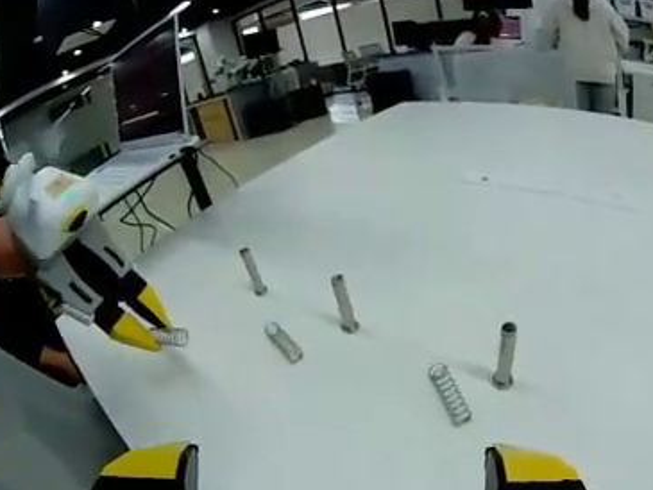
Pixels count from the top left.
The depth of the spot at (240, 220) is 64.3 centimetres.
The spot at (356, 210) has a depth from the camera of 56.4 centimetres.
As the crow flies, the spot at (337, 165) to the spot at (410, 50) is 489.5 centimetres.
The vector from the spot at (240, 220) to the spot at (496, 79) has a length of 107.2 centimetres.
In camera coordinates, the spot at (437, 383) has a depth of 26.6 centimetres.
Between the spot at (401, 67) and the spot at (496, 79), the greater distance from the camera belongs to the spot at (401, 67).
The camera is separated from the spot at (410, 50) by 476.3 centimetres.
